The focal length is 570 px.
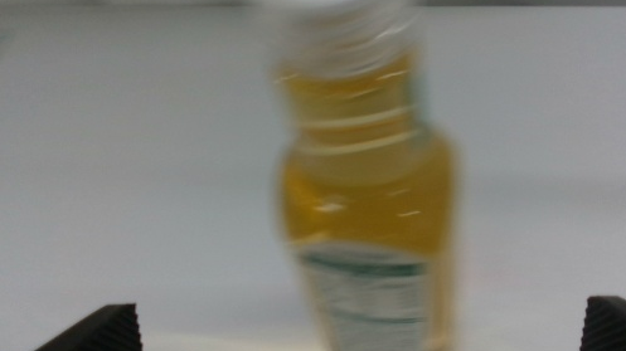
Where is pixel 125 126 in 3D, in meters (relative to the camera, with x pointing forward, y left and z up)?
(0.435, 0.140, 0.037)

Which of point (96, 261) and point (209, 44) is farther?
point (209, 44)

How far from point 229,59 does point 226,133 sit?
94mm

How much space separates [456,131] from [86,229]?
24.9cm

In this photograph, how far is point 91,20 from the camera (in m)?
0.549

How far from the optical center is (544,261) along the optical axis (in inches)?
11.89

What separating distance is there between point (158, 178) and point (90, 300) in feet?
0.319

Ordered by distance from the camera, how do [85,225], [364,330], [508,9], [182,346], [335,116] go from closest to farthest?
[335,116] < [364,330] < [182,346] < [85,225] < [508,9]

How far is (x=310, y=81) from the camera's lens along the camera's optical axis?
13.7 cm

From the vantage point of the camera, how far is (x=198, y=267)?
0.333 m

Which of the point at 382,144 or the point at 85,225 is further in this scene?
the point at 85,225

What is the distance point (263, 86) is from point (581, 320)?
0.282 m

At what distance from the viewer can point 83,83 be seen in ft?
1.574

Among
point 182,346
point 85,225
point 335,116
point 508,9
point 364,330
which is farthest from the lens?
point 508,9

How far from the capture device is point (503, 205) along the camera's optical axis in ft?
1.090

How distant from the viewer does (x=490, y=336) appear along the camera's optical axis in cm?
27.7

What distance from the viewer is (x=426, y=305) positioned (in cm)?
19.5

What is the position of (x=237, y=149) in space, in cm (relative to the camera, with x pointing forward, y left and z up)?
(40.2, 5.3, 1.9)

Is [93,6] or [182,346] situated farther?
[93,6]

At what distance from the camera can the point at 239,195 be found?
37.0 centimetres

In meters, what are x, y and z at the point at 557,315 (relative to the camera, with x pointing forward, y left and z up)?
(0.280, -0.122, -0.070)

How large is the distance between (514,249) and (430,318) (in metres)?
0.127

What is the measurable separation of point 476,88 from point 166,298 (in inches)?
10.07
